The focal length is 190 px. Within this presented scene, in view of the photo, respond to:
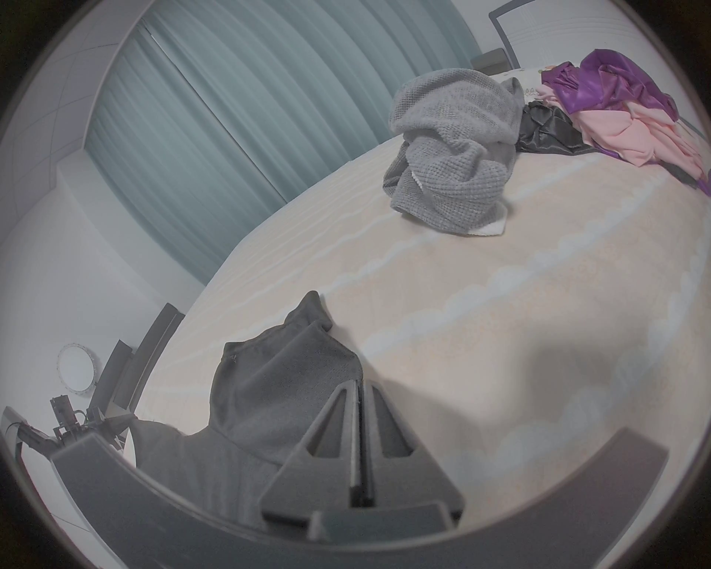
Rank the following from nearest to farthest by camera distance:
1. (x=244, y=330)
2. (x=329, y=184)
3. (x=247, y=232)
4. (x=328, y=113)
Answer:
(x=244, y=330)
(x=329, y=184)
(x=328, y=113)
(x=247, y=232)

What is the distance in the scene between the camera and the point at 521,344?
0.231ft

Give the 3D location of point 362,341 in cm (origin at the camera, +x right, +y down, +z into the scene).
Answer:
(0.5, 3.7, 12.4)

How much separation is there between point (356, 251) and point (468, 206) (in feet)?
0.397

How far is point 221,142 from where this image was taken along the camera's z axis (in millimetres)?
1012

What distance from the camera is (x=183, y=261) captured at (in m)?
1.803

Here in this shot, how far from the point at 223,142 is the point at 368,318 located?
1.665m

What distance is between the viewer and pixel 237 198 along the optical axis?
1325 millimetres

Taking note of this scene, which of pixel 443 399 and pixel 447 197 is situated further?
pixel 447 197

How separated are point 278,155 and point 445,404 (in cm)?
151.0

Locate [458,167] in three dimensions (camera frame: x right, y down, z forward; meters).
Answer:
(0.070, -0.079, 0.107)

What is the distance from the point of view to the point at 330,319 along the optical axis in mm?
155

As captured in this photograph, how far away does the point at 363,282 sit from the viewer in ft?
0.538

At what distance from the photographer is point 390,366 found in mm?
102

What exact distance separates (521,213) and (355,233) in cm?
17.7

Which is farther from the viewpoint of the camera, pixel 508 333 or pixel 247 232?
pixel 247 232

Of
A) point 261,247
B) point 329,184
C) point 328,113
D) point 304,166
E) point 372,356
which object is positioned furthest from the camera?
point 304,166

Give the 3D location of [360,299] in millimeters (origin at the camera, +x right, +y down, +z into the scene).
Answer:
(4, 12, 153)

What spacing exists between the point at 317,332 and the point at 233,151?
1.615 metres

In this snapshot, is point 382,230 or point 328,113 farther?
point 328,113

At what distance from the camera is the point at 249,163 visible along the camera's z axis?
1.139 metres

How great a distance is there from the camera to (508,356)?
7.1 centimetres

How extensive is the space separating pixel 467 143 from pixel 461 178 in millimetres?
29
